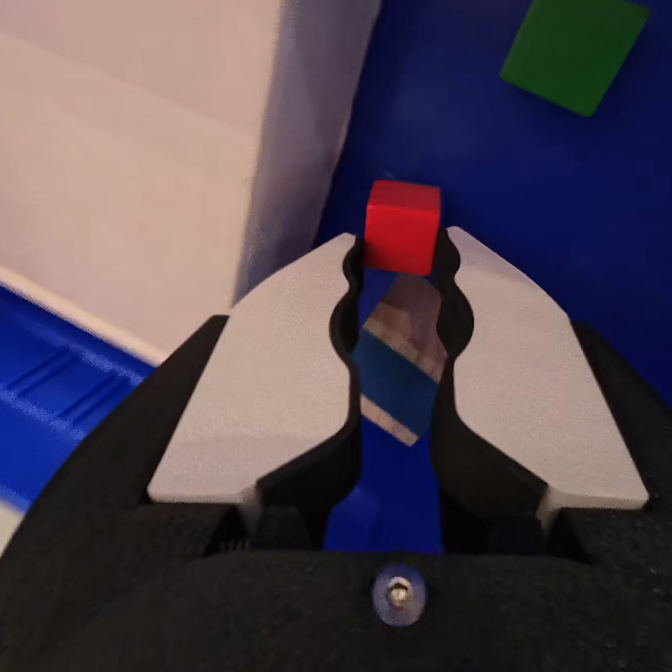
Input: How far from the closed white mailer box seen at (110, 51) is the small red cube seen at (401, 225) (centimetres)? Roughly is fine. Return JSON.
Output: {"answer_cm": 8}
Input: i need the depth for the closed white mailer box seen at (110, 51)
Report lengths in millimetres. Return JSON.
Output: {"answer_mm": 116}
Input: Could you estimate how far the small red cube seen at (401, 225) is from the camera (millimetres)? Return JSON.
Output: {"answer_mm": 120}
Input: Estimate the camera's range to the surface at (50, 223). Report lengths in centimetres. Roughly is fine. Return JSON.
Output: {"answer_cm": 16}
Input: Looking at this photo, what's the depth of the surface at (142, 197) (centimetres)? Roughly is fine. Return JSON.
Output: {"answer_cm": 14}
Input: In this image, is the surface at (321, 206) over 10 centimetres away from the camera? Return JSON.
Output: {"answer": true}
